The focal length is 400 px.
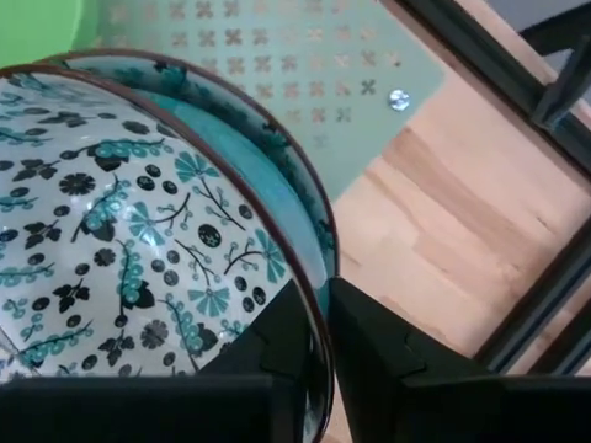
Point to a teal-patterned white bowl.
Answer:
[118,228]

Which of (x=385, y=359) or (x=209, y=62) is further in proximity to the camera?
(x=209, y=62)

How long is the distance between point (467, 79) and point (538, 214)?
13.1cm

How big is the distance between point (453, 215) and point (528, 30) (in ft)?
0.566

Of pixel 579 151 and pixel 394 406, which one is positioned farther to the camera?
pixel 579 151

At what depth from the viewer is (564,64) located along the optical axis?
0.303 m

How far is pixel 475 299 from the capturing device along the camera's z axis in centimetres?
35.2

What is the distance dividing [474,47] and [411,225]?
143 mm

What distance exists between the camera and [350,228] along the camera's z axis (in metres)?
0.329

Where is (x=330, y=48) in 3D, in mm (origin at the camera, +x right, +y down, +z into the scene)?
(26, -130, 303)

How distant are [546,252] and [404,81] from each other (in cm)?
19.3

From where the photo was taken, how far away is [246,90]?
11.82 inches

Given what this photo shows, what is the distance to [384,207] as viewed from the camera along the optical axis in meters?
0.330

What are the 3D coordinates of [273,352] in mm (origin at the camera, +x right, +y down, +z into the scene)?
(-4, 22, 65)

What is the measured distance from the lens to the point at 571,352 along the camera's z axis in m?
0.355

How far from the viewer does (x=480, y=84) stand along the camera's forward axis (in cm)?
31.8

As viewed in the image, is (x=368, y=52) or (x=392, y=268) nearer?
(x=368, y=52)

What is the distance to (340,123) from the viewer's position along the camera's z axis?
12.32 inches
